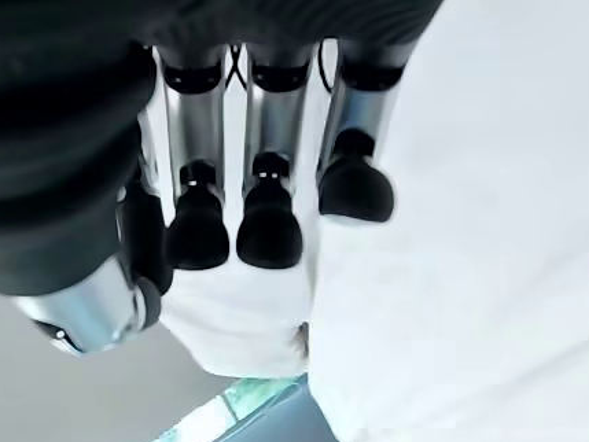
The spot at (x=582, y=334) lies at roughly 33.1 centimeters from the camera.
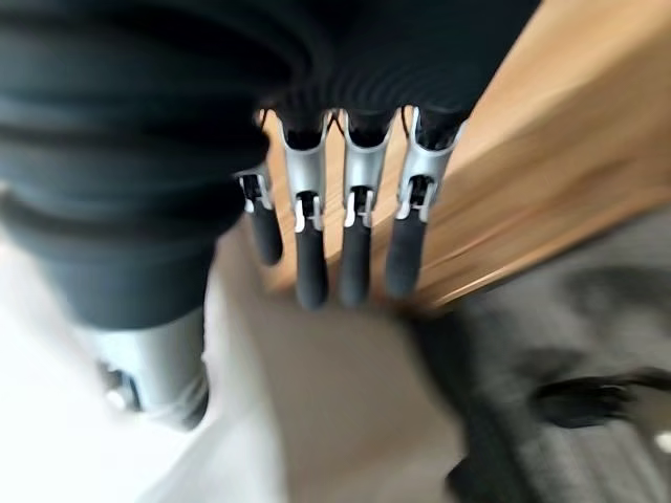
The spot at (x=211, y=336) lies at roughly 41.2 centimeters from the camera.
